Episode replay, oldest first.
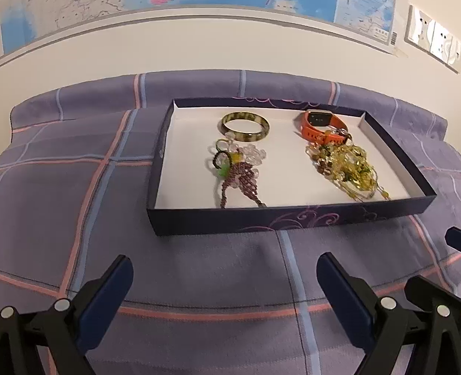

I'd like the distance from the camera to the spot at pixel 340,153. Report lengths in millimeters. 243
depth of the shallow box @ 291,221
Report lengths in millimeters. 171
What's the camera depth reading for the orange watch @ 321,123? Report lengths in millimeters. 302
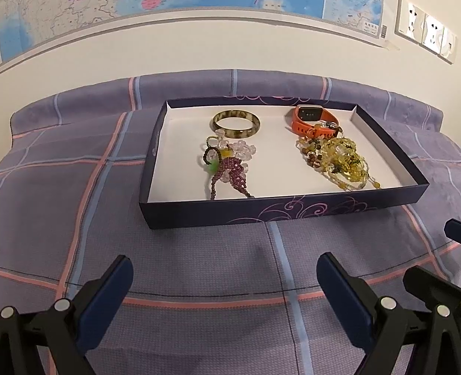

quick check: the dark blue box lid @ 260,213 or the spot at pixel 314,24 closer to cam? dark blue box lid @ 260,213
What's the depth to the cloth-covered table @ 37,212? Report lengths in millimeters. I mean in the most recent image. 173
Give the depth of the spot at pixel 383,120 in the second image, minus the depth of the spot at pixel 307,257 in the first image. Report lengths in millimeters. 181
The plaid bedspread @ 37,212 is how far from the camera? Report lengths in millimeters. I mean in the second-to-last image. 165
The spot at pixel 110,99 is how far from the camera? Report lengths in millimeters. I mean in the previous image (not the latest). 324
